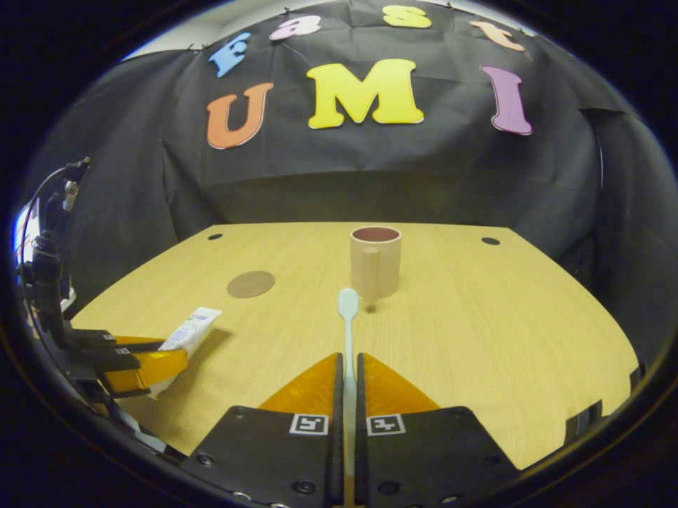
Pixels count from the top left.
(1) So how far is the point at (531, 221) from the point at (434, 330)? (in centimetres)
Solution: 62.8cm
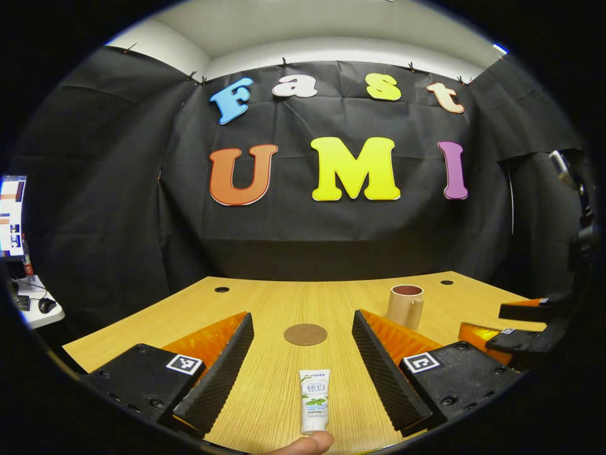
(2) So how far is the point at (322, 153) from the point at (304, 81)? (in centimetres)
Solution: 50.6cm
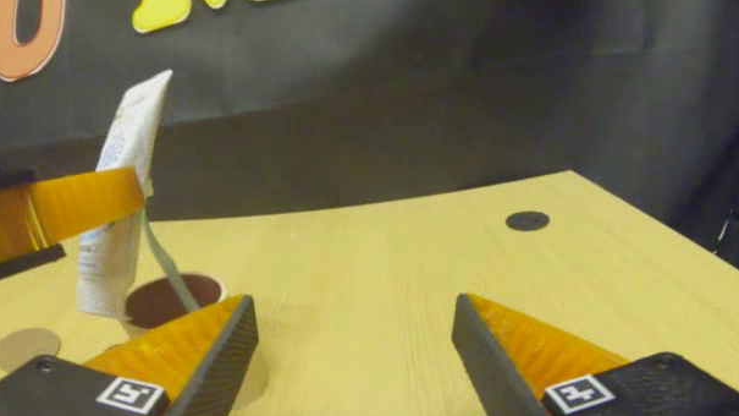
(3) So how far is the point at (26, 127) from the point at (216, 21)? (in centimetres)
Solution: 45.5cm
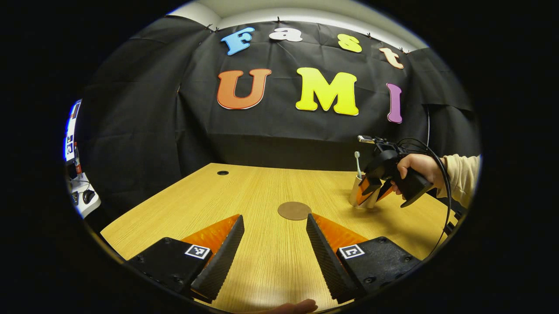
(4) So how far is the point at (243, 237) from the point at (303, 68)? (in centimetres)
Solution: 82.2cm
